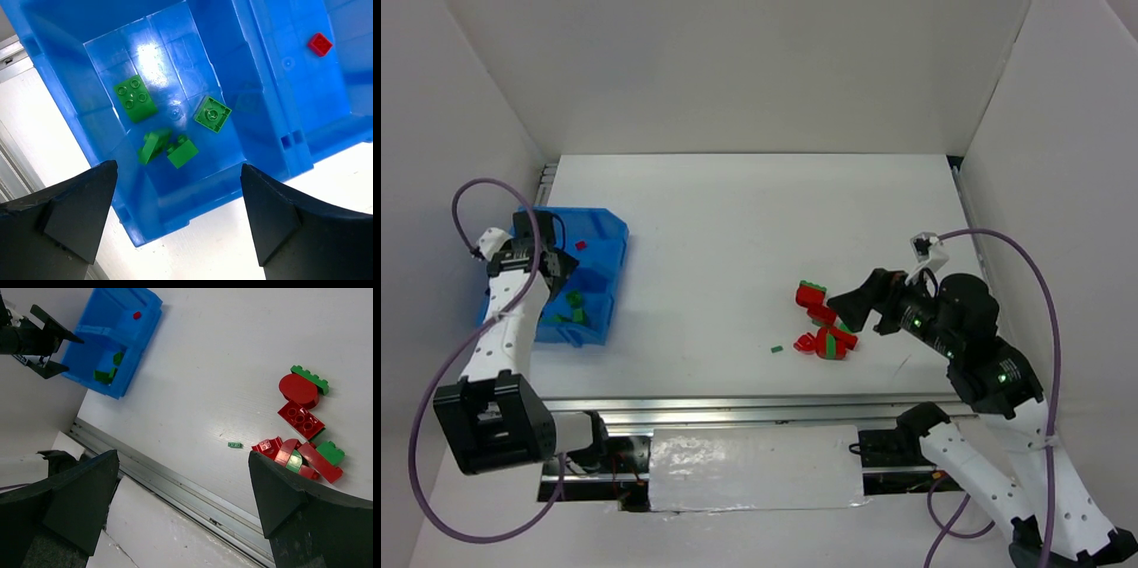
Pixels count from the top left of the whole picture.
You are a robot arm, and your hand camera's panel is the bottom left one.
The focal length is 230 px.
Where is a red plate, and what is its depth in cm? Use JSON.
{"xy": [300, 419], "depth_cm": 34.4}
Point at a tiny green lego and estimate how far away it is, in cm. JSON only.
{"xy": [234, 444], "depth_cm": 42.8}
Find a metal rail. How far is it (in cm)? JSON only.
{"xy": [192, 492], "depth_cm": 46.4}
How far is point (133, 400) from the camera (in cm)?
63.3
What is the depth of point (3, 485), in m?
0.437
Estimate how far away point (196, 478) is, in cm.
46.1
